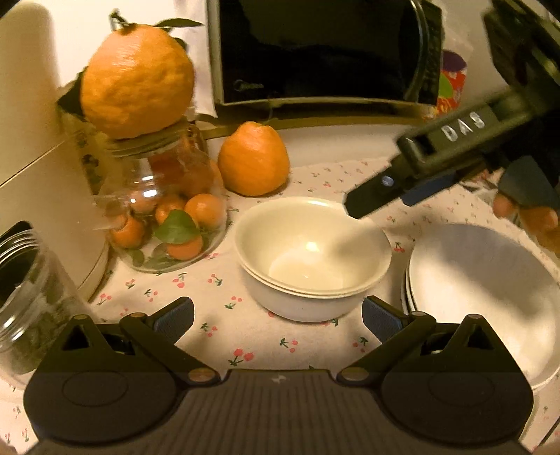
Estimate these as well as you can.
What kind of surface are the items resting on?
They rest on a surface covered with a light cloth that has a small floral or fruit-like print.
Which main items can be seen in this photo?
Oranges, glass jars, white bowls, patterned cloth, black gripper
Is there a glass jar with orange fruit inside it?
Yes, there is
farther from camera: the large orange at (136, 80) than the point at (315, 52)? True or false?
false
